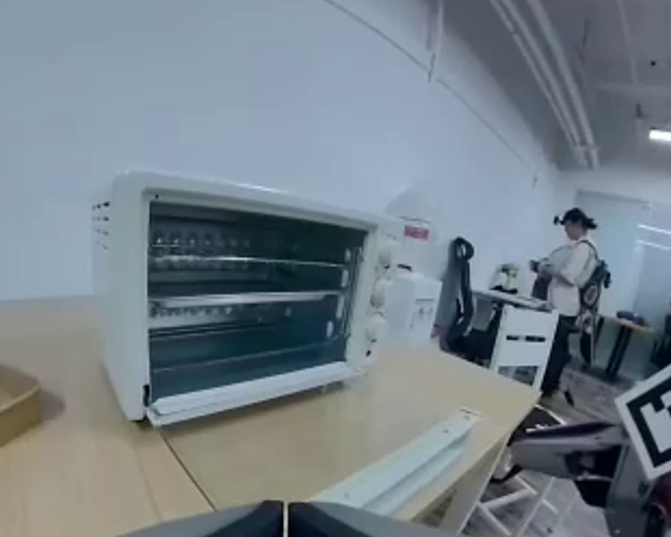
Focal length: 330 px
Comparing point (429, 215) and point (120, 81), the more distant object is point (429, 215).
The distance from the camera to point (107, 317) is 0.337 m.
Of point (403, 137) and point (91, 393), the more distant from the viewpoint is point (403, 137).
Point (126, 423) is at a depth of 0.301 m.
The depth of point (366, 304) is 0.520 m.
The vector from point (126, 423) to point (403, 137) has a length of 2.029 m.
As the crow flies, point (120, 81) to point (91, 393) is 1.070 m.
The distance from point (429, 215) to point (107, 317) is 1.769 m.
